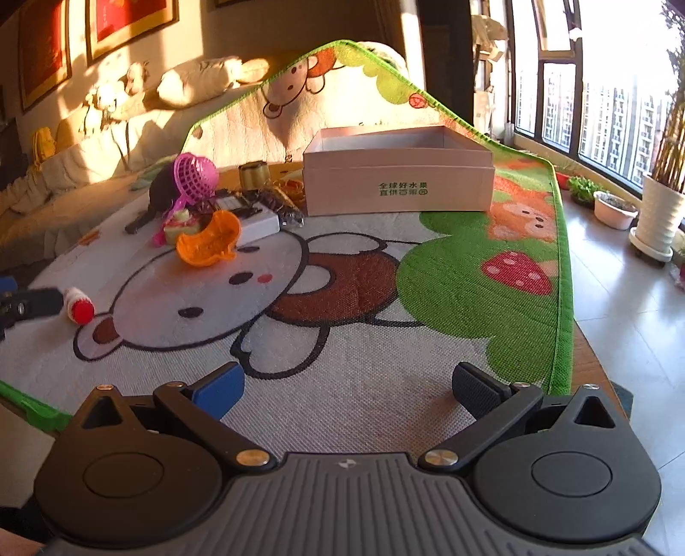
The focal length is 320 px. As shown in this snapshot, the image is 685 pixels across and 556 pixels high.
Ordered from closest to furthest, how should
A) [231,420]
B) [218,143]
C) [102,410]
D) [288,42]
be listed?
[102,410] < [231,420] < [218,143] < [288,42]

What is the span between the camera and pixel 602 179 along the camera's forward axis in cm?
170.6

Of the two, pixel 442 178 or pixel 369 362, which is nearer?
pixel 369 362

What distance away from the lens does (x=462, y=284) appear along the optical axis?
0.22 metres

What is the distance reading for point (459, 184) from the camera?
0.984 ft

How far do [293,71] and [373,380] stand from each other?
0.81 meters

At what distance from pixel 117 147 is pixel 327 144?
151.7 cm

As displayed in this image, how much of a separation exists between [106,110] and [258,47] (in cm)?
91.9

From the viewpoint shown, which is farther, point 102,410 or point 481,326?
point 481,326

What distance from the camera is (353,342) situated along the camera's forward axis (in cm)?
17.8

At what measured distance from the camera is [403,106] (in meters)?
0.65

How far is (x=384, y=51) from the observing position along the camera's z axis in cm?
75.5

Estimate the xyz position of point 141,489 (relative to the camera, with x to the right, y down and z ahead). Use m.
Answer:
(-0.037, 0.036, 0.039)

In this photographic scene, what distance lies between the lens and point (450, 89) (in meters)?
1.07

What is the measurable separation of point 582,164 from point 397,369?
2.82 m

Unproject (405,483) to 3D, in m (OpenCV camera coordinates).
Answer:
(0.010, 0.033, 0.047)

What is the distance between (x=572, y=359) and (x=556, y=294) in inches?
2.64

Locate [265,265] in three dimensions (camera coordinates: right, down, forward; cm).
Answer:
(-6.7, -1.9, 25.4)

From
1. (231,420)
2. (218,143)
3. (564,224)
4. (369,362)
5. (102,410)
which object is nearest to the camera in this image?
(102,410)

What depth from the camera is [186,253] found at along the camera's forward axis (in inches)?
9.77

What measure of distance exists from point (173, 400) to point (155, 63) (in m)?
1.97

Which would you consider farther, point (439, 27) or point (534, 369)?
point (439, 27)

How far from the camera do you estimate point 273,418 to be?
0.14m
